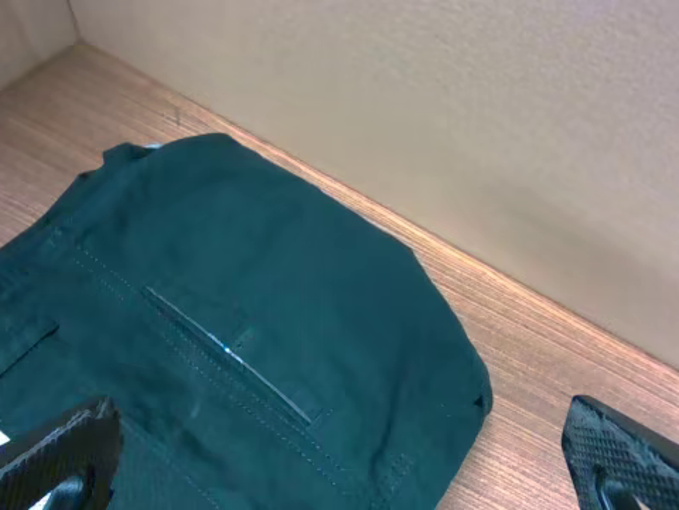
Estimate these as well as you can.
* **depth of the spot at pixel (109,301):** 27.2 cm
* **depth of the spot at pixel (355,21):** 29.2 cm
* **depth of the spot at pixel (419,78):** 30.1 cm
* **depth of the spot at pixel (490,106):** 28.9 cm
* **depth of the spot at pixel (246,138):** 44.2 cm
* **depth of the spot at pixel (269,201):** 32.5 cm
